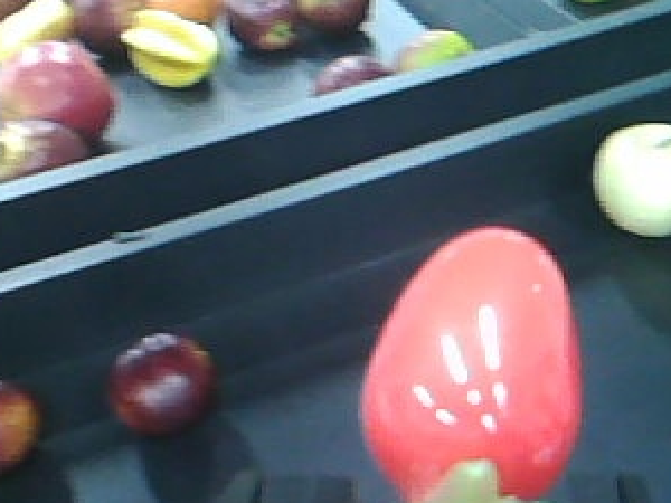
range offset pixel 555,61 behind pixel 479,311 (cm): 77
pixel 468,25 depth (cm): 108
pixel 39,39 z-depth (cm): 114
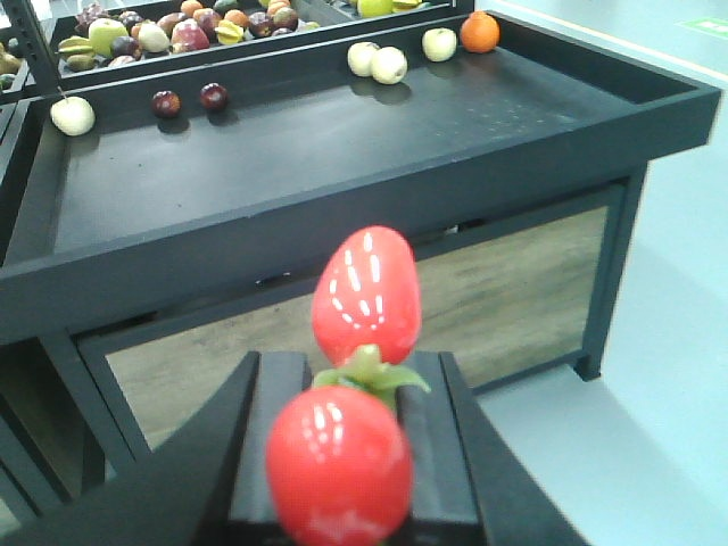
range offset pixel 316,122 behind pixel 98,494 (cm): 109
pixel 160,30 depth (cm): 165
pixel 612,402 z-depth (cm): 134
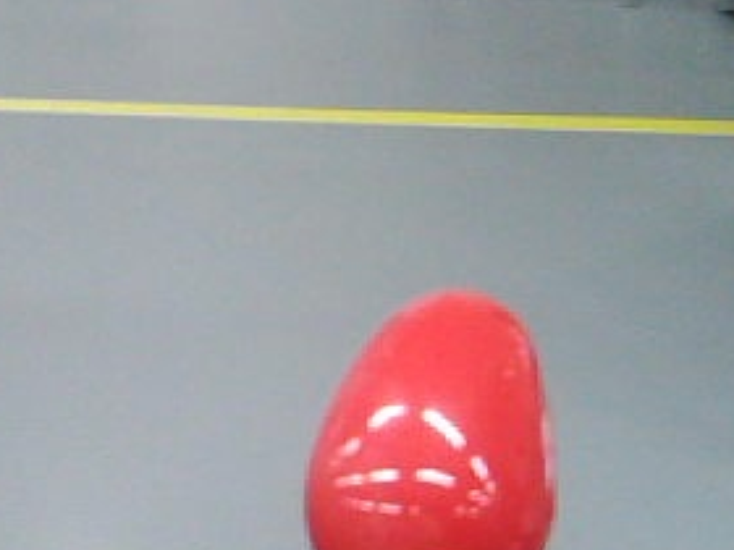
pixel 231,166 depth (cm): 245
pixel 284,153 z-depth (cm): 248
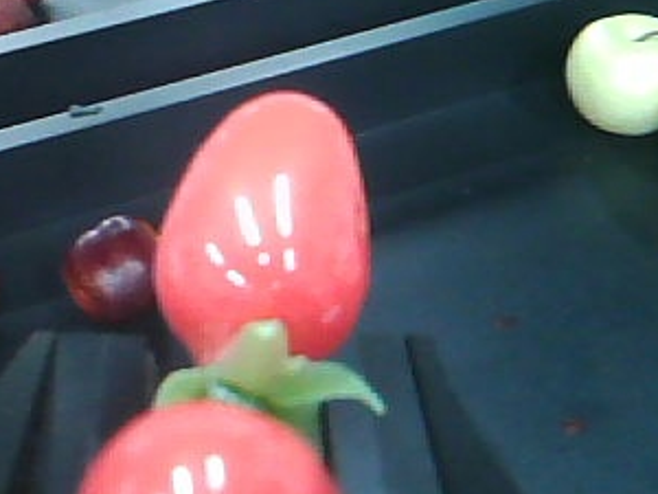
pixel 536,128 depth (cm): 78
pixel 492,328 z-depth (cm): 64
